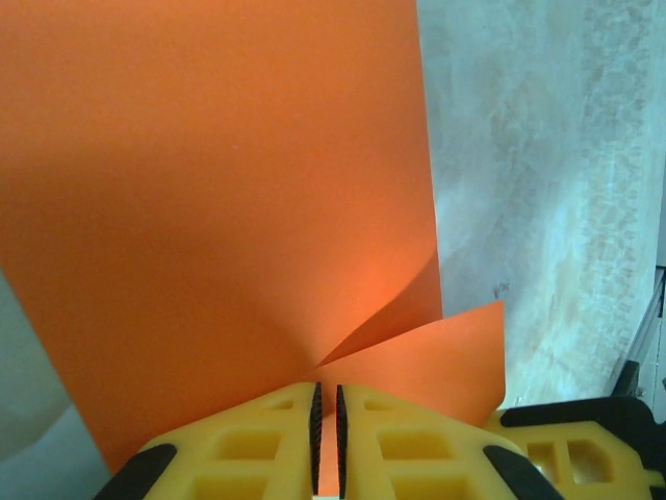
how far away is pixel column 269, row 317 from pixel column 515, row 450
Use m.
0.051 meters or so.
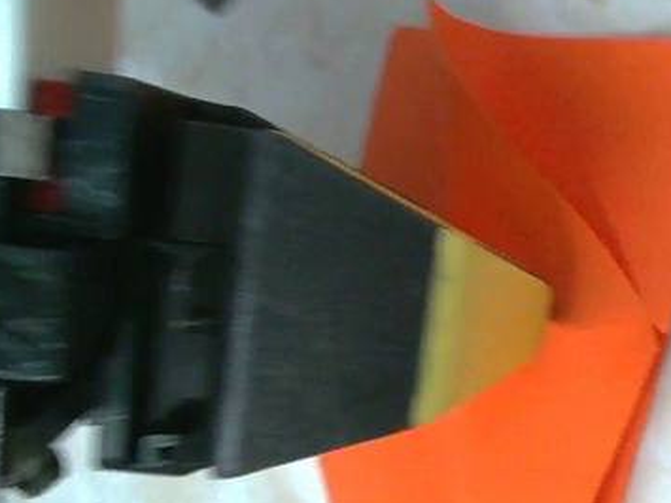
how far away is pixel column 403, row 91 from pixel column 307, row 23
Use m.
0.048 meters or so.
